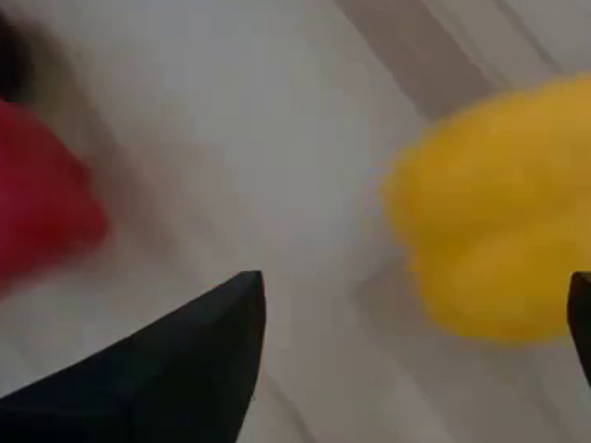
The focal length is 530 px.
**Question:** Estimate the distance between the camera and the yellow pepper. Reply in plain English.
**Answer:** About 14.6cm.

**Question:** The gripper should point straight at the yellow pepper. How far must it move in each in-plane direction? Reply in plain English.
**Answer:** 3.3cm right and 0.3cm up.

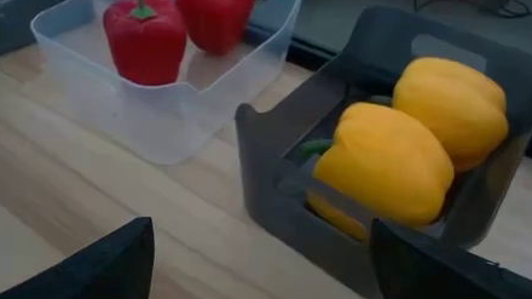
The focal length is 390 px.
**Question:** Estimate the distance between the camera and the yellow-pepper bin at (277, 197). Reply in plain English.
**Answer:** About 22.8cm.

